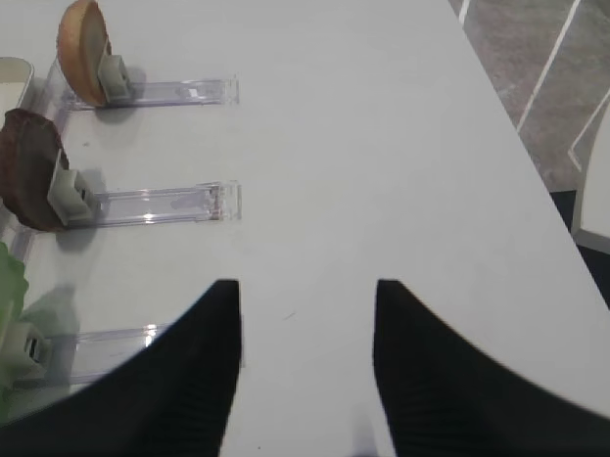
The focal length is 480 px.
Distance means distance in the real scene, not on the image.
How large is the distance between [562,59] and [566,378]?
1845 mm

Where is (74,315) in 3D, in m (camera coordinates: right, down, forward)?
(-0.164, 0.062, 0.347)

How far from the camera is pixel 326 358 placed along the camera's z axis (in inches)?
13.07

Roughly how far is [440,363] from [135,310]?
1.014ft

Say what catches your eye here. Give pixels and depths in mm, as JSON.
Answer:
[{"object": "patty", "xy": [30, 168], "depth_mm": 335}]

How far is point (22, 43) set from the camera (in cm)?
54.0

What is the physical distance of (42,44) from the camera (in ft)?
1.77

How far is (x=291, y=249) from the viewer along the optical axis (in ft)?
1.26

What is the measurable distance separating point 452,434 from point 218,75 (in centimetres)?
49.9

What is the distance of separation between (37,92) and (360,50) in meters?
0.34

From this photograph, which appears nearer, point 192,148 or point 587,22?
point 192,148

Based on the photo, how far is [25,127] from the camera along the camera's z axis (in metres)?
0.33

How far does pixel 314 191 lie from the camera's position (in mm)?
419

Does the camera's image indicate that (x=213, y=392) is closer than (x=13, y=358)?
Yes

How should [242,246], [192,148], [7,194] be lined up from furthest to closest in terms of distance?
[192,148], [242,246], [7,194]

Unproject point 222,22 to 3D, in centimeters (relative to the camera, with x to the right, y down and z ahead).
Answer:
(-10.0, -25.1, 57.5)

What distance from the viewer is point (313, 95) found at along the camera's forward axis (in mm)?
496

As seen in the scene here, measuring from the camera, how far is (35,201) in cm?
34.2
